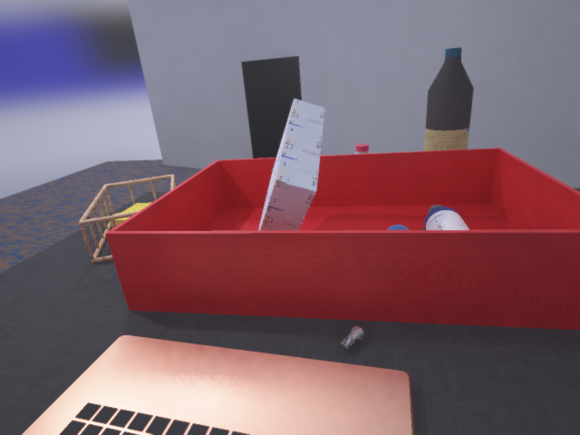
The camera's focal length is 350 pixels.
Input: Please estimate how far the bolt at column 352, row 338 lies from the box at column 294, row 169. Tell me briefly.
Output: That's roughly 22.1 centimeters.
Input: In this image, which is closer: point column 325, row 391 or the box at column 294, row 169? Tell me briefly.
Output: It's point column 325, row 391.
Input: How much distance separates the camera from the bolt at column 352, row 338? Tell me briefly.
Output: Roughly 39.6 centimeters from the viewpoint.
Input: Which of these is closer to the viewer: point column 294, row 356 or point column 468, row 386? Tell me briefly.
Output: Going with point column 468, row 386.
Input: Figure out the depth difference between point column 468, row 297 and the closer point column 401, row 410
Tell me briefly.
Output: About 9.5 centimeters further away.
